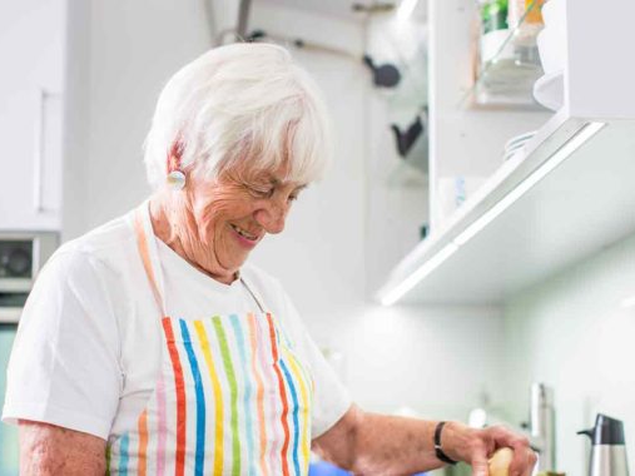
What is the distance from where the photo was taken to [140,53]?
325 cm

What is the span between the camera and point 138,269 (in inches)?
57.8

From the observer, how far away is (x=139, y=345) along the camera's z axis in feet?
4.67

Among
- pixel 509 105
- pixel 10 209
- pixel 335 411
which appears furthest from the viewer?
pixel 10 209

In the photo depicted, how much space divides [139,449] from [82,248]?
0.28 metres

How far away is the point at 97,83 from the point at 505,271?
1.44 meters

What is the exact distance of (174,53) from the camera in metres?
3.26

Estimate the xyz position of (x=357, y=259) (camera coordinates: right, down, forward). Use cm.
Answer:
(12, 7, 318)

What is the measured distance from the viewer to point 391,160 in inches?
126

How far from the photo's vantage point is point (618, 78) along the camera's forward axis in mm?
1200

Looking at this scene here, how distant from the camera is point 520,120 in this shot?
2.25 metres

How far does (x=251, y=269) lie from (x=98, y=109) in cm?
161

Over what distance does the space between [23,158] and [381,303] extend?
1.13 metres

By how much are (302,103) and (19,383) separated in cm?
55

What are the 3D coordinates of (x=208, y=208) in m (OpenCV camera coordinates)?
(-0.15, -0.04, 1.48)

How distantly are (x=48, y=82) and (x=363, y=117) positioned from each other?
101 cm

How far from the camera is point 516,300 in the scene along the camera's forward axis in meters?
2.95

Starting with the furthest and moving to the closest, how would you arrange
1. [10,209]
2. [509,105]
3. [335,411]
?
[10,209] > [509,105] > [335,411]

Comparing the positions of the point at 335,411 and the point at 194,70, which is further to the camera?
the point at 335,411

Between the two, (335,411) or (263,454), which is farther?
(335,411)

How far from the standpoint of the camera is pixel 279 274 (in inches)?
124

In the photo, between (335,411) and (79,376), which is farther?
(335,411)

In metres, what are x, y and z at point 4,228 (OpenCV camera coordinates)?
(-0.78, -0.02, 2.60)
